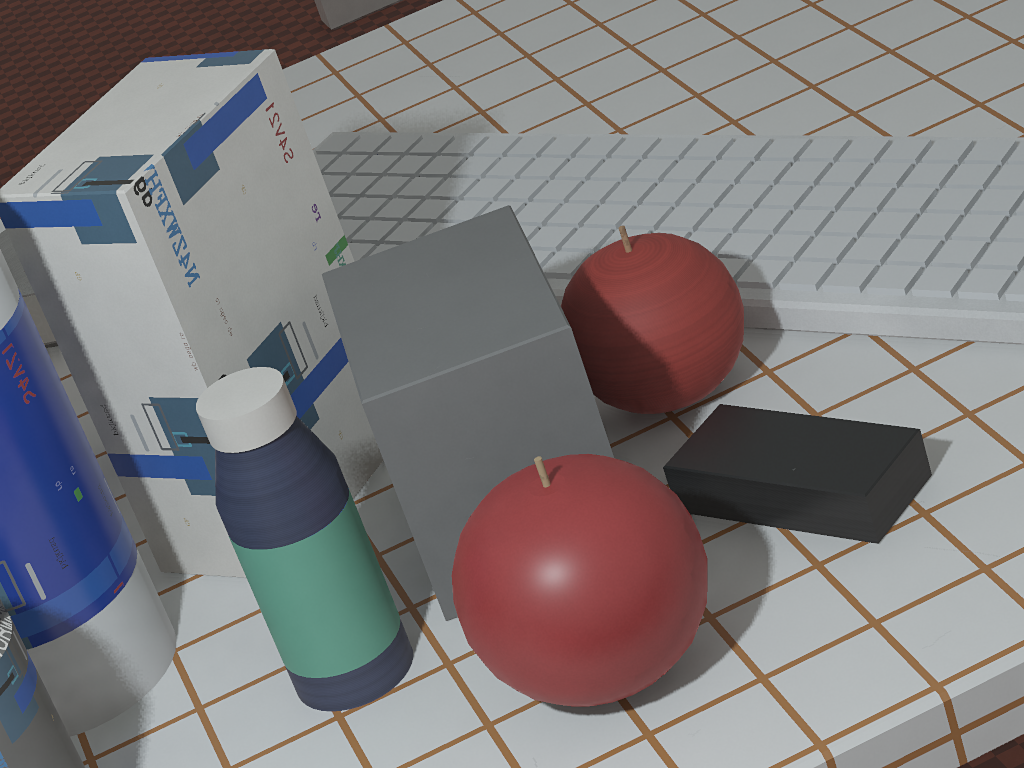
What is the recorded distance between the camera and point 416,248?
3.018ft

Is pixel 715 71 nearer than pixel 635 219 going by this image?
No

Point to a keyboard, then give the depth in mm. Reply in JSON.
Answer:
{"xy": [738, 198], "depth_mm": 1048}

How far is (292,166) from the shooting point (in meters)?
0.933

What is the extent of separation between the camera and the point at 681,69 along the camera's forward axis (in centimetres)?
121.4

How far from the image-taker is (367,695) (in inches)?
33.65

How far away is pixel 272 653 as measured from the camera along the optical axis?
0.898 meters

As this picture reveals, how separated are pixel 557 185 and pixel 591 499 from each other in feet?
1.136

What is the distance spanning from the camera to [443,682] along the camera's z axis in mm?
854

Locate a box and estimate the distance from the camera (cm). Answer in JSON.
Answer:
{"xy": [461, 373], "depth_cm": 83.9}

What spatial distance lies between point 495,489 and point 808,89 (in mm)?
408

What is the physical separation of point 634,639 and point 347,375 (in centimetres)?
22.7

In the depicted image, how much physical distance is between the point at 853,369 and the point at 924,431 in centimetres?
5.6

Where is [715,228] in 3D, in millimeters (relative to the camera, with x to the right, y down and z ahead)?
(83, -64, 1032)

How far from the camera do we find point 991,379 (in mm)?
911

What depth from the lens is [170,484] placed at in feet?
3.058

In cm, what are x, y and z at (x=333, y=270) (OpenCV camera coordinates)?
(-6.5, -4.2, 92.5)

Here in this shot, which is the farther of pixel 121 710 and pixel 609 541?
pixel 121 710
